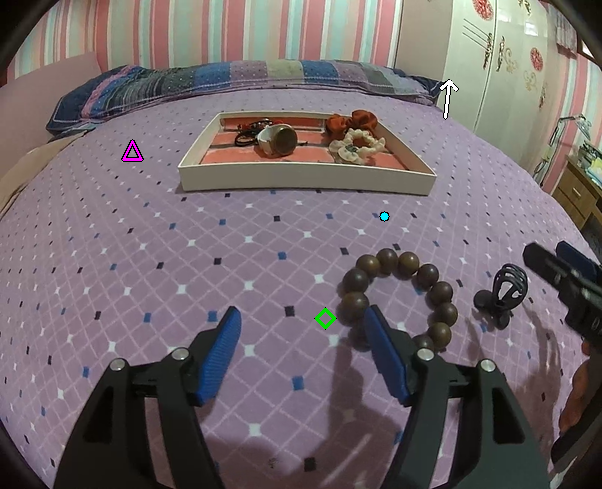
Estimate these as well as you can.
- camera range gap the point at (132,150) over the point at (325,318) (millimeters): 215
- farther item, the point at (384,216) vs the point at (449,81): point at (449,81)
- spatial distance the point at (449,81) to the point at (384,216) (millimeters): 1362
